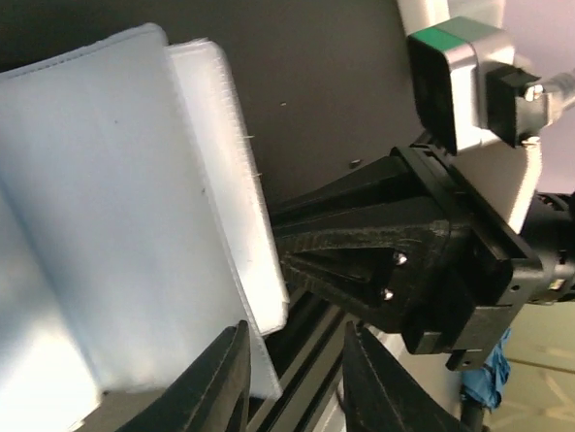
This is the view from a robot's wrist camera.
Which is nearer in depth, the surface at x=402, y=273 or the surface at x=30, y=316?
surface at x=30, y=316
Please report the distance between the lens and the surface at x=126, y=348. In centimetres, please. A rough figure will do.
11
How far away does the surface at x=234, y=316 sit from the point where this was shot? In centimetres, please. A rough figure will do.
11
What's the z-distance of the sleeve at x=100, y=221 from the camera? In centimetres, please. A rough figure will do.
10
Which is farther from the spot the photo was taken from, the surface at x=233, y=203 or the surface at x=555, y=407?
surface at x=555, y=407
